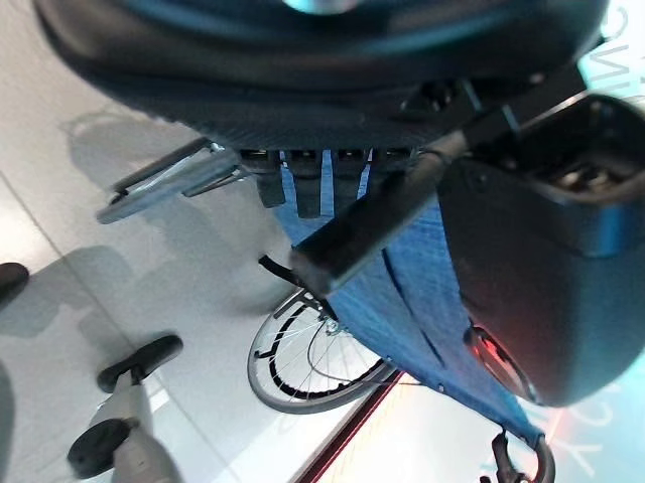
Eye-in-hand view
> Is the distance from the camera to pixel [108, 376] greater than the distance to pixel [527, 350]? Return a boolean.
true
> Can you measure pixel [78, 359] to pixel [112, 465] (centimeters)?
about 32.6 centimeters
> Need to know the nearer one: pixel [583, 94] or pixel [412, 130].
pixel [583, 94]
